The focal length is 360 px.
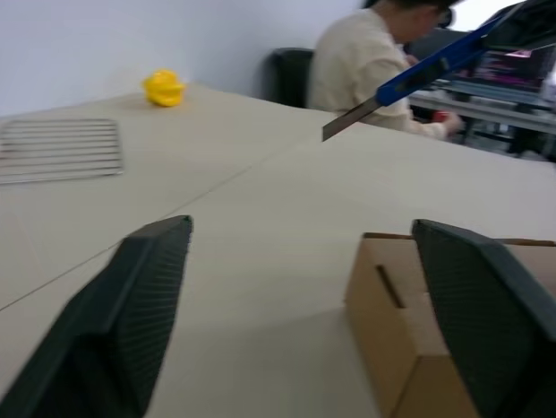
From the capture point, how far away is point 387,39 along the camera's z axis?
32.56 inches

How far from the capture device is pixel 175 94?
65.0 centimetres

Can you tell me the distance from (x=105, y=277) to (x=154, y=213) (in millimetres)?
283

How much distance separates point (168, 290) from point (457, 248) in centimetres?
6.5

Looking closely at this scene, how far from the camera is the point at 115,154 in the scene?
0.439 m

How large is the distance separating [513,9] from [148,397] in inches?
11.16

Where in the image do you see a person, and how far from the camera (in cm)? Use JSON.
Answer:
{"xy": [375, 66], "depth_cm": 80.9}

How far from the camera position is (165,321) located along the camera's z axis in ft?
0.250

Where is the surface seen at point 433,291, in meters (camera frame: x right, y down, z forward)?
(0.039, 0.021, 0.088)

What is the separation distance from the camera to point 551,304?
0.194ft

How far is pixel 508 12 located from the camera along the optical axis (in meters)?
0.223

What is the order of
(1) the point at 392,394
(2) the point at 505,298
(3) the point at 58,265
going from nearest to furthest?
(2) the point at 505,298, (1) the point at 392,394, (3) the point at 58,265

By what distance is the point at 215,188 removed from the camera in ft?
1.278

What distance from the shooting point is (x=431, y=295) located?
0.090 metres

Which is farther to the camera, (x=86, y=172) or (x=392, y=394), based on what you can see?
(x=86, y=172)

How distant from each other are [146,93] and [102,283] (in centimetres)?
64.9

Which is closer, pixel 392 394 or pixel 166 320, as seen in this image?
pixel 166 320

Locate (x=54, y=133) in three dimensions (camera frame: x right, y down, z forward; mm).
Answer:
(-306, -104, 480)
